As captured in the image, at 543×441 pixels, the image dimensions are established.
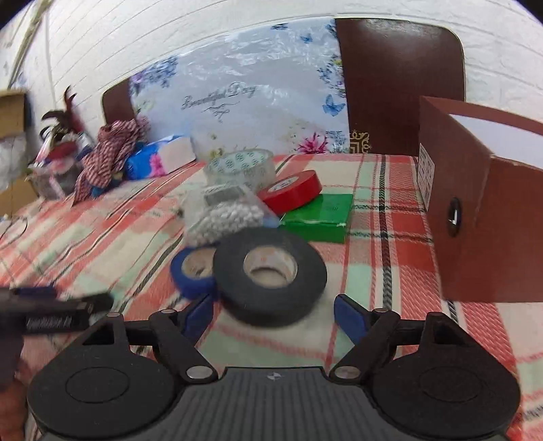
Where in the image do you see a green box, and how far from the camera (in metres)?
(319, 216), 0.213 metres

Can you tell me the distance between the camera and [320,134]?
398 mm

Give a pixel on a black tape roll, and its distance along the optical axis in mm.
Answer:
[270, 273], 167 mm

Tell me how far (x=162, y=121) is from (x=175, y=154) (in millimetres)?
111

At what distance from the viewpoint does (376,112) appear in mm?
343

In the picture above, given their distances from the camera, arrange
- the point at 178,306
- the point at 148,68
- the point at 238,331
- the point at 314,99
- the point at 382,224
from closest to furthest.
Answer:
the point at 238,331
the point at 178,306
the point at 382,224
the point at 314,99
the point at 148,68

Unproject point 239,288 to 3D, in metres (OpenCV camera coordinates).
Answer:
(-0.022, 0.031, 0.146)

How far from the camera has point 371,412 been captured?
41 mm

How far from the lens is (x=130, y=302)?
178 millimetres

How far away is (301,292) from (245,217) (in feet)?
0.26

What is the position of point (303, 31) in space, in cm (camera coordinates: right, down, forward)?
(4.5, -33.0, 30.0)

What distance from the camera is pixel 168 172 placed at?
0.44 m

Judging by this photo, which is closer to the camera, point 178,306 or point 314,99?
point 178,306

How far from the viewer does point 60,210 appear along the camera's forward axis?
1.435 ft

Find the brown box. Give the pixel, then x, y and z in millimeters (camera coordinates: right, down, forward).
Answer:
(475, 210), at (101, -14, 97)

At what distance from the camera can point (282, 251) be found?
0.17 m

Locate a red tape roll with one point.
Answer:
[292, 189]

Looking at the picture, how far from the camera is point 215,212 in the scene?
0.641 ft

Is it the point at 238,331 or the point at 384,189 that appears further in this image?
the point at 384,189

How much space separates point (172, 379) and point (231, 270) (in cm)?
10.6

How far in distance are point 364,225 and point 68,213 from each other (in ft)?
1.84
